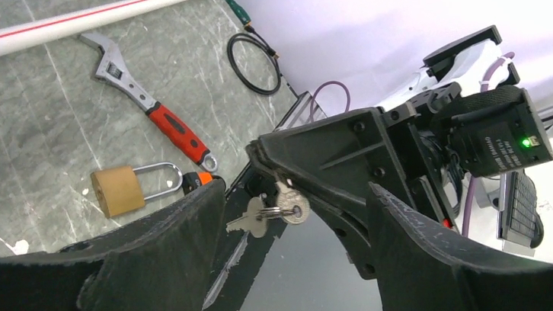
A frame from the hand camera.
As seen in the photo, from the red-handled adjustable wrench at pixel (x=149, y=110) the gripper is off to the right.
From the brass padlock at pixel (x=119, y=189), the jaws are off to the right as seen in the photo.
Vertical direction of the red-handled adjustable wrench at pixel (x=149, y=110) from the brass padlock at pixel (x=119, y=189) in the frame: up
